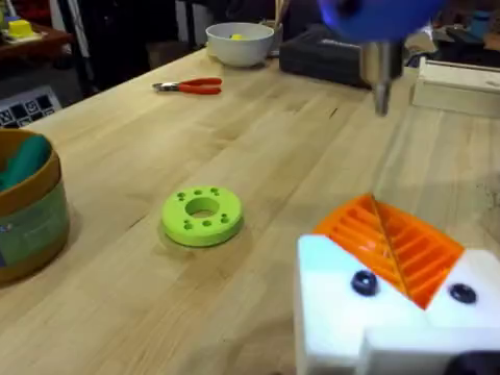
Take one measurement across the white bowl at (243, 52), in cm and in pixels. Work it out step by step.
Actual span: about 13.5 cm
Edge pixels: (208, 45), (270, 45)
Span in pixels = 270 - 208 = 62 px
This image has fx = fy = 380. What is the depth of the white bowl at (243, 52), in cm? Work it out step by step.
Depth = focal length * actual span / span in pixels = 380 * 13.5 / 62 = 82.7 cm
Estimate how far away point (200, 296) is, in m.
0.350
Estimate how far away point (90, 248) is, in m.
0.394
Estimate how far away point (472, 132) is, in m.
0.642
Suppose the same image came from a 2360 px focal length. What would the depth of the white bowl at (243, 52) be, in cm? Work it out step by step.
Depth = focal length * actual span / span in pixels = 2360 * 13.5 / 62 = 513.9 cm
